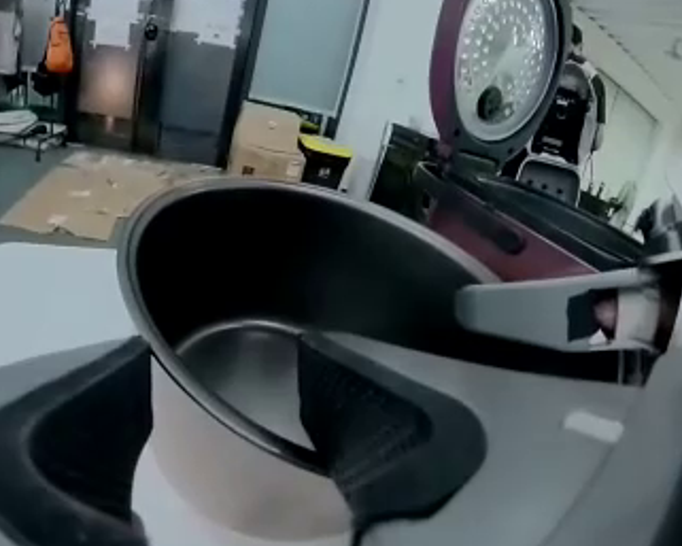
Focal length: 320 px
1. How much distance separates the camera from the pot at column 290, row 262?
19.5 cm.
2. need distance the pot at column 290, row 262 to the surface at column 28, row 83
329.7 cm.
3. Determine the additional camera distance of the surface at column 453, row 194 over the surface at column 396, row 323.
12.7 cm.
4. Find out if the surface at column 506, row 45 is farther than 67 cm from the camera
No.
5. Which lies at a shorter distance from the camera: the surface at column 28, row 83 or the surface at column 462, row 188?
The surface at column 462, row 188.
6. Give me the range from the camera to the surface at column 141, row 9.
161.9 cm.
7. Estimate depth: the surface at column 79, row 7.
138.6 cm.
